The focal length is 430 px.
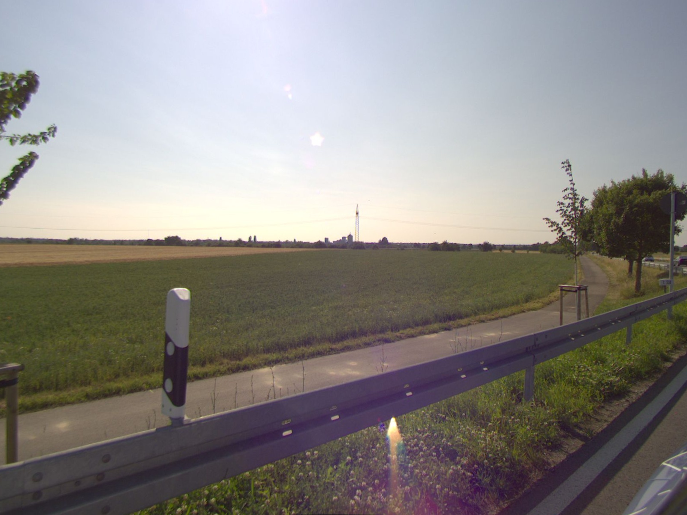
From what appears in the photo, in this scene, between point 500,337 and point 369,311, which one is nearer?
point 500,337

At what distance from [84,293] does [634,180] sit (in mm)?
45142

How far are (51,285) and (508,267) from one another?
5499 centimetres

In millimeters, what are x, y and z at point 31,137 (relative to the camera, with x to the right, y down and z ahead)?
(-2745, -1020, 3670)

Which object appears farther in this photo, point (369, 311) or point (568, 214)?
point (369, 311)

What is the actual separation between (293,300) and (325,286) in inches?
321

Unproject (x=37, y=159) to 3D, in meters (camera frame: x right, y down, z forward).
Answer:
(-3.10, -0.95, 4.23)

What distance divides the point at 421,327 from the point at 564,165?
8.35 m

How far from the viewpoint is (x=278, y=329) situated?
15.7 meters

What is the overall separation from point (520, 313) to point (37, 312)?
2360cm

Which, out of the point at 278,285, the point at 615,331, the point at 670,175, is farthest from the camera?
the point at 670,175

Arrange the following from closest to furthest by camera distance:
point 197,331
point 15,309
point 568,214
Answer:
point 568,214, point 197,331, point 15,309

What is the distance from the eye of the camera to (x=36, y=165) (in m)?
4.13

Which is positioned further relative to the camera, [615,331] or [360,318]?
[360,318]

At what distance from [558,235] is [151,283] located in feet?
97.2

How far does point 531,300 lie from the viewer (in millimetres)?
28971

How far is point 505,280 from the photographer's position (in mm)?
42395

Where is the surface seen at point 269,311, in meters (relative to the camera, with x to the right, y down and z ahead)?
(-3.41, 2.41, 19.54)

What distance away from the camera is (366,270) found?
53076 mm

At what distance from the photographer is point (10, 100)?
342 centimetres

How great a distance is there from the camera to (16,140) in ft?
11.7

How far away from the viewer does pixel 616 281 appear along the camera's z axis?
41.8 metres

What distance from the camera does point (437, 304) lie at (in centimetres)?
2447
